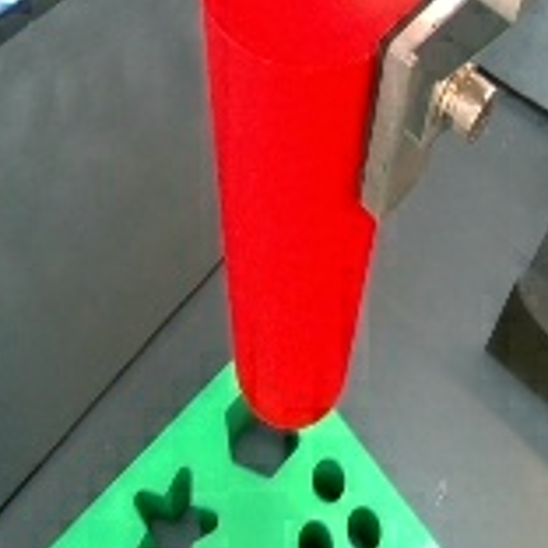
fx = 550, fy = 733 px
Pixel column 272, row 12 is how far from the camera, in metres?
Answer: 0.118 metres
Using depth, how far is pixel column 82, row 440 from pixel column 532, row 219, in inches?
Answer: 16.7 inches
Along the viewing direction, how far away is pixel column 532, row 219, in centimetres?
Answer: 51.7 centimetres
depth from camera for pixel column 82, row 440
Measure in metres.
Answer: 0.435 metres
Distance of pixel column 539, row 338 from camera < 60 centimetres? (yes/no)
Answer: Yes
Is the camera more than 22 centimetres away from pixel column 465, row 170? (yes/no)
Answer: Yes
